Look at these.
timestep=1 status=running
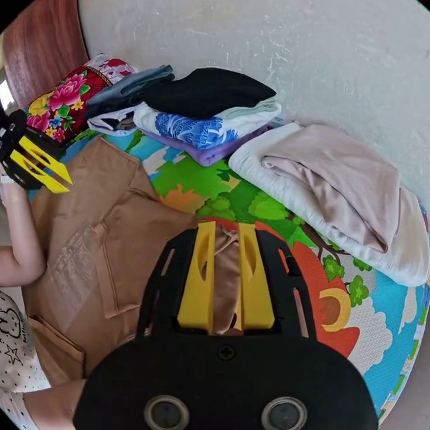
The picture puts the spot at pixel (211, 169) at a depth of 416 mm.
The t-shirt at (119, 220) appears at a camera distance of 349 mm.
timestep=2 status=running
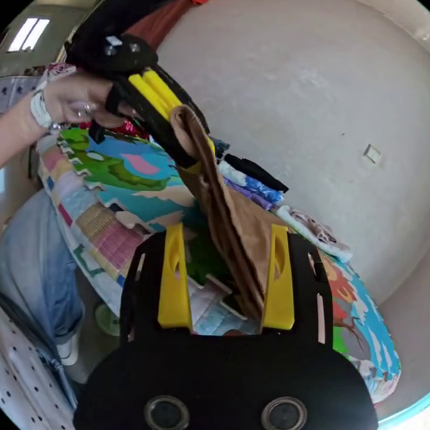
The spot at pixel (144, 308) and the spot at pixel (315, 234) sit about 915 mm from each other.
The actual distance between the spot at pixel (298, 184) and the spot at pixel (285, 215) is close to 424 mm.
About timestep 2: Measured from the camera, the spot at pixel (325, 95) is 865 mm away.
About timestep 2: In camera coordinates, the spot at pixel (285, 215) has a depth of 841 mm.
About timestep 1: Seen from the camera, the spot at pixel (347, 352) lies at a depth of 154 mm.
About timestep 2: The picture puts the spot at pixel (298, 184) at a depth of 1116 mm.
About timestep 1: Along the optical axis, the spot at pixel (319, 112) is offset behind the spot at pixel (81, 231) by 92 mm.
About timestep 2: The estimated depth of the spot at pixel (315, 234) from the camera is 778 mm.
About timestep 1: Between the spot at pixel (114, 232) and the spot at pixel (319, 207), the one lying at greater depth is the spot at pixel (114, 232).
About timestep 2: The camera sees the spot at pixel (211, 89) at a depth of 1142 mm.
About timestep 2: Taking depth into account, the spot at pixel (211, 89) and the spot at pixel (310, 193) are 1146 mm apart.
